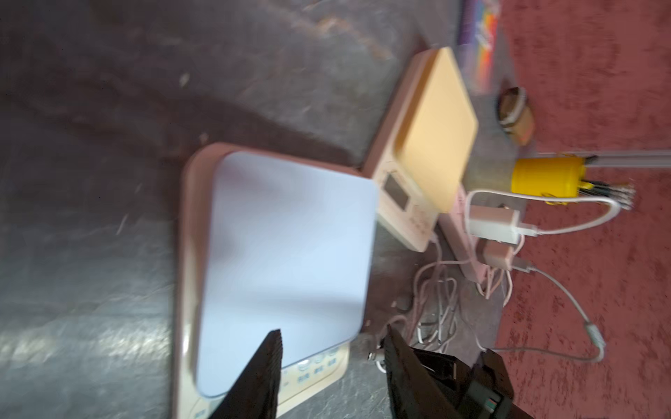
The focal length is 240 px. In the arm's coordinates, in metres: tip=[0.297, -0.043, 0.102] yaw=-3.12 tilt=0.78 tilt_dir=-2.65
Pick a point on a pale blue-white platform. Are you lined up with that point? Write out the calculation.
Pale blue-white platform: pixel (290, 254)
Going straight down, the gripper lands at: (268, 288)
Offset right in the picture ≈ 0.016 m
Offset up in the picture ≈ 0.017 m
Picture right, in the arm's axes = (cos(yaw), sin(yaw)) = (cos(-3.12), sin(-3.12)) = (-1.000, -0.022)
Picture up, in the arm's axes = (-sin(yaw), cos(yaw)) = (0.022, -1.000)
Move = offset right * picture right + offset up * picture up = 0.016 * (-1.000, -0.022) + 0.017 * (0.022, -1.000) = (-0.016, -0.017) m
Goal = tip + move = (0.297, -0.043) + (-0.016, -0.017) = (0.281, -0.060) m
Length of the move = sqrt((-0.016)^2 + (-0.017)^2) = 0.023 m
Lined up (within 0.02 m)? 0.023 >= 0.02, so no
